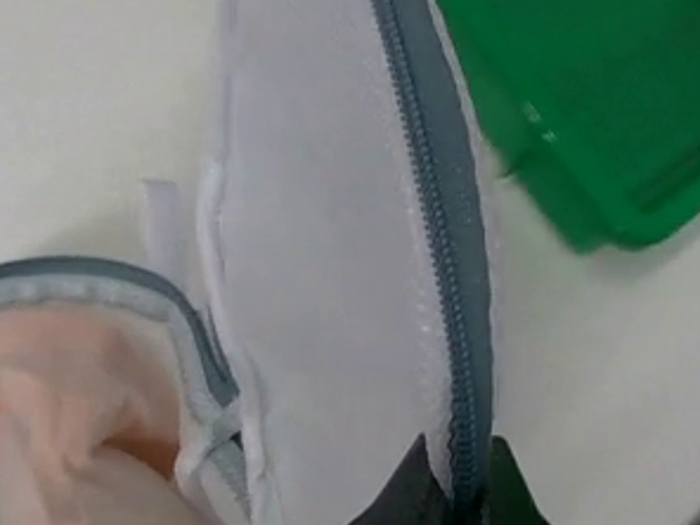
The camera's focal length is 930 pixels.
Question: The crumpled pale pink fabric bra near (13,455) is how far from the camera in inches?
Answer: 12.0

Question: The spot at (150,188) is how far from the camera in inches?
Answer: 14.9

Question: Give the depth of the spot at (538,367) relative to the camera. Answer in inches.
Answer: 15.4

Question: I want to know how far the spot at (606,242) is from the camera. Answer in inches.
Answer: 15.5

Question: Could you figure out which of the spot at (292,263) and the spot at (488,514) is farther away?
Answer: spot at (292,263)

Question: If I'm looking through this camera, how far away is the spot at (55,117) in inches?
Answer: 15.2

